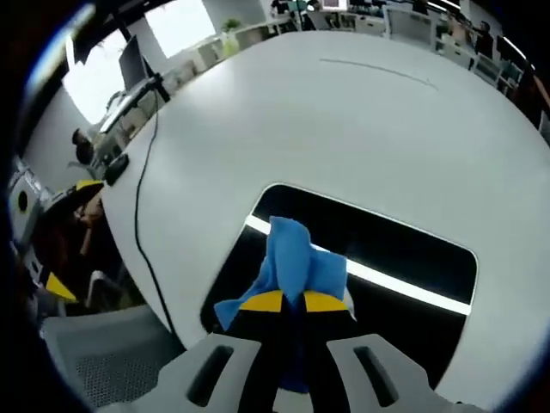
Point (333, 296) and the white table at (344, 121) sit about 20cm from each other.
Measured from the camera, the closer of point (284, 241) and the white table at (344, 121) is point (284, 241).
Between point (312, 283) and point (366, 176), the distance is 11cm.
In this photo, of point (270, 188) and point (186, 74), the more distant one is point (186, 74).
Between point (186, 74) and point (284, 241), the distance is 486cm.
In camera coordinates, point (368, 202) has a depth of 15cm.
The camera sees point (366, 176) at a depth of 16cm.
